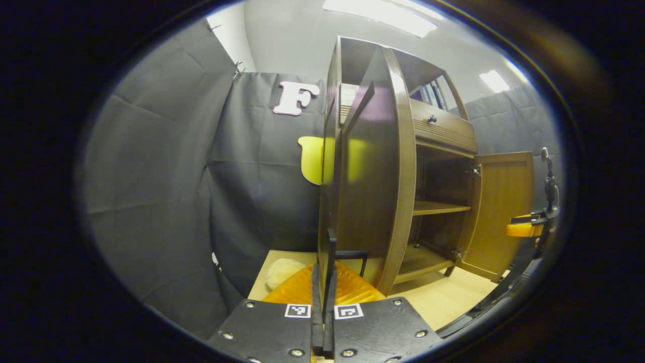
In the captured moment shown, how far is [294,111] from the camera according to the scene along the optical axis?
1060mm

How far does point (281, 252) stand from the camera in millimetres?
894

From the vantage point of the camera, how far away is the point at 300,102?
1.06 metres

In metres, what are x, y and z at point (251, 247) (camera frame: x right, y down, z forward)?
(-0.450, 0.458, 0.885)

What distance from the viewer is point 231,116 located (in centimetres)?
89.0

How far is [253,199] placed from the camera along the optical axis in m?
0.91

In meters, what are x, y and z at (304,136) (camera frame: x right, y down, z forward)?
(-0.114, -0.357, 1.020)

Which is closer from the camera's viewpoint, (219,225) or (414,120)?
(414,120)

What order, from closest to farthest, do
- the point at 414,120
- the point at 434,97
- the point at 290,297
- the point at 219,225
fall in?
the point at 290,297
the point at 414,120
the point at 434,97
the point at 219,225

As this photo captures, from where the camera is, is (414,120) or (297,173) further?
(297,173)

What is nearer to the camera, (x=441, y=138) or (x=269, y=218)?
(x=441, y=138)

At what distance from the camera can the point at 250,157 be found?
924 mm

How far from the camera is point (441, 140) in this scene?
0.41 meters

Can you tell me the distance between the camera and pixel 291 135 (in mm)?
1012

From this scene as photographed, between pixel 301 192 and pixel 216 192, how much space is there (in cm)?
53.3

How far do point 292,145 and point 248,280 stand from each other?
1.10 metres

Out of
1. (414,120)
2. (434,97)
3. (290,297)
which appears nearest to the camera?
(290,297)

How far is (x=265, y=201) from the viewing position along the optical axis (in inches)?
36.64

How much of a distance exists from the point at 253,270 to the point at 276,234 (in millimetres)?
359

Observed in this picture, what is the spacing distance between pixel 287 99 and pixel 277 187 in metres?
0.77

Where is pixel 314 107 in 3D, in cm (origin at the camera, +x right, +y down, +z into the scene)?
(-5.6, -64.3, 105.8)

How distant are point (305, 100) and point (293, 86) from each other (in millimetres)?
208

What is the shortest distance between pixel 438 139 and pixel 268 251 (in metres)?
1.10
